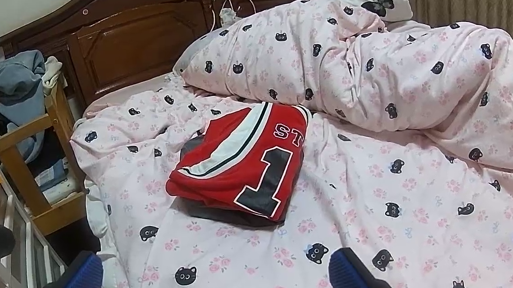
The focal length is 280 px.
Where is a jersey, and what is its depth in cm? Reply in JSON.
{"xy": [246, 162], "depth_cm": 41.5}
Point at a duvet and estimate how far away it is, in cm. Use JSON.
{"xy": [442, 160], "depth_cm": 38.8}
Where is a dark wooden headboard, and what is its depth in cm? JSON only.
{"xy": [124, 32], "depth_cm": 108.0}
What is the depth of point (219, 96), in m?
0.829
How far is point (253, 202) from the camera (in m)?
0.376
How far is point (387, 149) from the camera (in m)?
0.475
